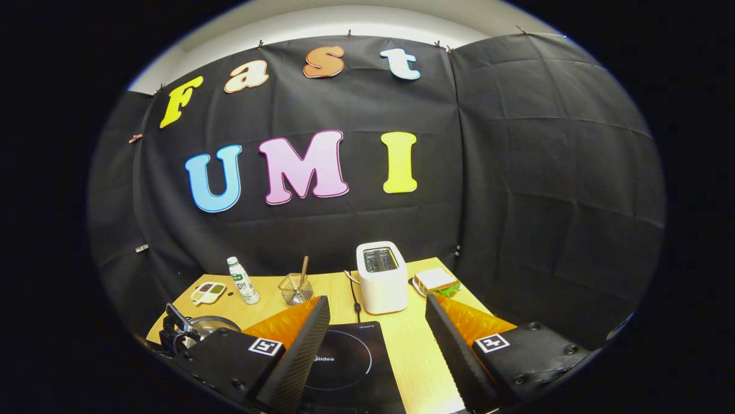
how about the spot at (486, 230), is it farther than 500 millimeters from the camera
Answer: Yep
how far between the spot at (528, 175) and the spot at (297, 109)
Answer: 1088 millimeters
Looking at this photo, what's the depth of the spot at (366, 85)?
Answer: I'd say 804 millimeters.
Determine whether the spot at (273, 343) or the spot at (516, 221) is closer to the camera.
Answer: Closer: the spot at (273, 343)
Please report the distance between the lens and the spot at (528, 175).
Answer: 634 millimeters, roughly.
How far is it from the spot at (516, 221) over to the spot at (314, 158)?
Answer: They're about 974 millimeters apart.
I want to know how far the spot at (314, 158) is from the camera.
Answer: Looks like 817 millimeters.
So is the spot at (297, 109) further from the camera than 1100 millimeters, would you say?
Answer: Nope
